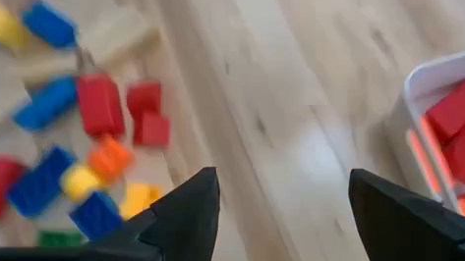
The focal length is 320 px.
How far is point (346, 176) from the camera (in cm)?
30.4
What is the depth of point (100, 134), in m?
0.313
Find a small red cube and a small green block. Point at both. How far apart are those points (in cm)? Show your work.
Small red cube: at (142, 95), depth ≈ 32.4 cm
Small green block: at (52, 238), depth ≈ 28.6 cm
Gap in the image plane ≈ 14.9 cm
Depth gap = 32.4 − 28.6 = 3.8 cm
Distance = √(gap in the image plane² + depth gap²) = √(14.9² + 3.8²) = 15.4 cm
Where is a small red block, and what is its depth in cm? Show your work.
Position in the image: (150, 134)
Edge pixels: (134, 128), (169, 131)
Span in pixels = √((169 − 134)² + (131 − 128)²) = 35 px
Physical span ≈ 3.4 cm
Depth = focal length × physical span ÷ span in pixels = 320 × 3.4 ÷ 35 = 31.1 cm
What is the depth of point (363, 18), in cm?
35.2
